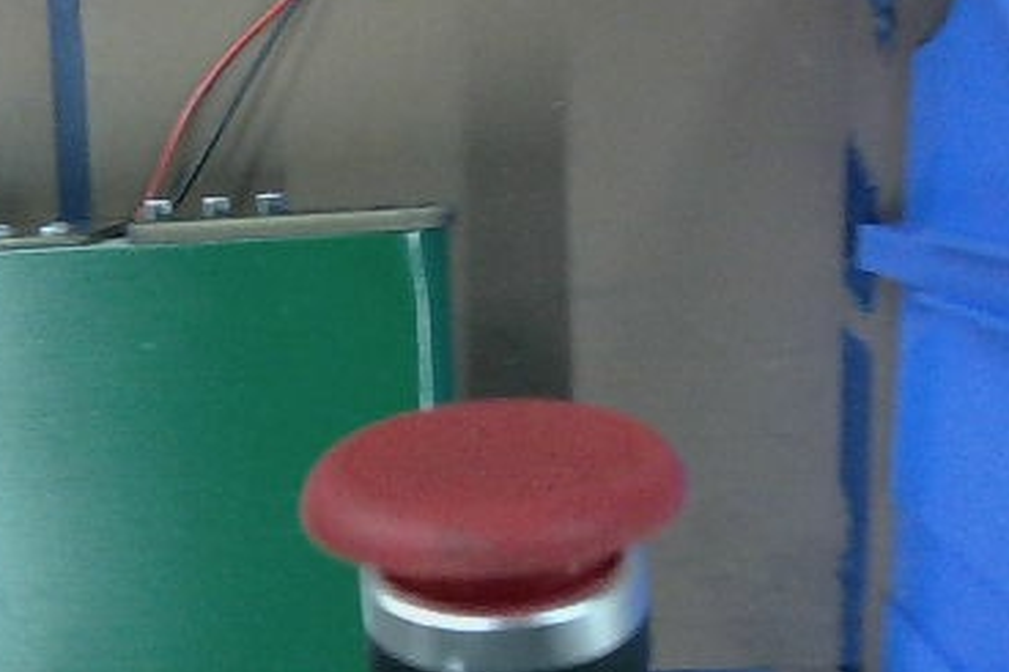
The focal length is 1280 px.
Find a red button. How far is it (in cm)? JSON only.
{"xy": [486, 503], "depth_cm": 13.1}
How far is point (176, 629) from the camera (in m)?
0.333
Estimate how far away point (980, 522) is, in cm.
32.0
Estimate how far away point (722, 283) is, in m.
0.388
